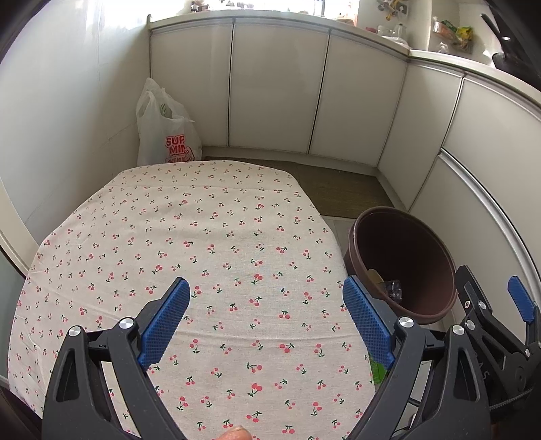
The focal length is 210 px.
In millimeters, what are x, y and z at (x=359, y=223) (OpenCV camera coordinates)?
(170, -2, 355)

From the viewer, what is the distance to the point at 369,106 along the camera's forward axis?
775 mm

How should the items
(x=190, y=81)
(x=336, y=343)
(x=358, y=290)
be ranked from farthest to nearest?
(x=190, y=81) → (x=336, y=343) → (x=358, y=290)

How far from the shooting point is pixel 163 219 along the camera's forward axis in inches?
14.07

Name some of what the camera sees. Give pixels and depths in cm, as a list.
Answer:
- brown bin [406, 267]: 42.6 cm
- white shopping bag [167, 132]: 72.0 cm
- desk [189, 244]: 32.3 cm

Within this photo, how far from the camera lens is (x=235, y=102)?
81.6 cm

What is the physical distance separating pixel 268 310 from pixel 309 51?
3.049ft

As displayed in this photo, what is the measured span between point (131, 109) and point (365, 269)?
0.971 meters

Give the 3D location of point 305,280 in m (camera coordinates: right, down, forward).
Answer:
(0.057, 0.081, 0.294)

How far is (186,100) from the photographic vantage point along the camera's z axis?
793mm

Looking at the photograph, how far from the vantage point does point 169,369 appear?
18.2cm

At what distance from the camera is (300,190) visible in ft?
1.486

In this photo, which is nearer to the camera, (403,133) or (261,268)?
(261,268)

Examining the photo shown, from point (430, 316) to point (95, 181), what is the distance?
3.119ft

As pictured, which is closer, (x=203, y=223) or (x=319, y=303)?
(x=319, y=303)

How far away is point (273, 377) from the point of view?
7.59 inches

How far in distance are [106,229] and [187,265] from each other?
203 millimetres

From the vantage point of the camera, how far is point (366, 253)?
1.543ft
